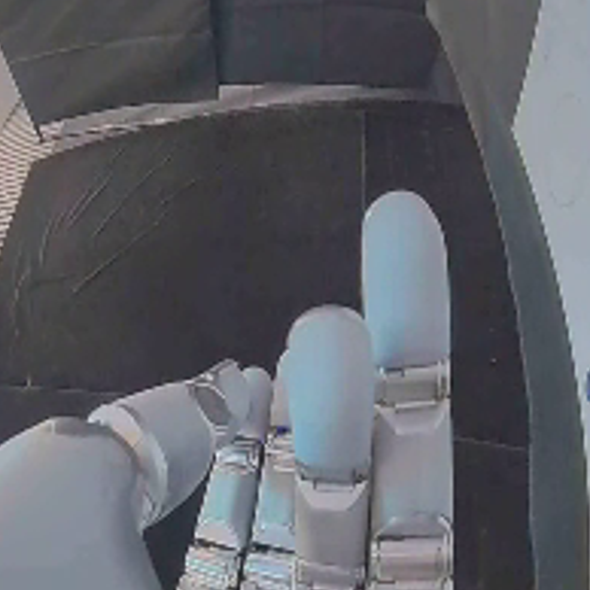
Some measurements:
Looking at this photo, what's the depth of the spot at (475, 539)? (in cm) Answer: The camera is 69.8 centimeters from the spot at (475, 539).
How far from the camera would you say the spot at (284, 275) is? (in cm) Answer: The camera is 94.9 centimeters from the spot at (284, 275).
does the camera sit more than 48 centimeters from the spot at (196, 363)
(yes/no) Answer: yes
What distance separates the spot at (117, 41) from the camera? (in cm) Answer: Its depth is about 115.9 centimeters.
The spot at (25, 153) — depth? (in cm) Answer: It's roughly 140.9 centimeters from the lens.
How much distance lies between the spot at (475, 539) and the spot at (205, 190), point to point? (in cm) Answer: Somewhere around 89.5 centimeters.
